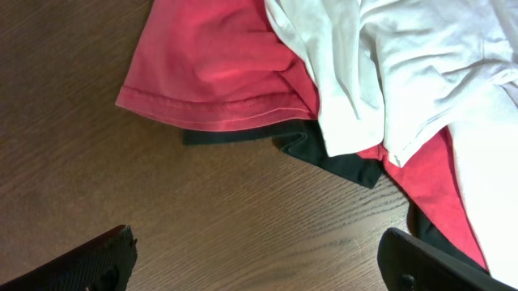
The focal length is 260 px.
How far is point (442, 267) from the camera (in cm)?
6.5
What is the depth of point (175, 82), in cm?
19.9
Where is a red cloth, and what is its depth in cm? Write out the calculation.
Position in the image: (218, 79)
Opposite edges: (131, 65), (303, 65)
Size in pixels = 303 - 131 = 172 px
Actual size ≈ 13.0 cm
Distance = focal length * actual size / size in pixels = 260 * 13.0 / 172 = 19.7 cm
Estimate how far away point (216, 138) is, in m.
0.201
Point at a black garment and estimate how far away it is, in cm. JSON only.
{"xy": [297, 134], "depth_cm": 19.5}
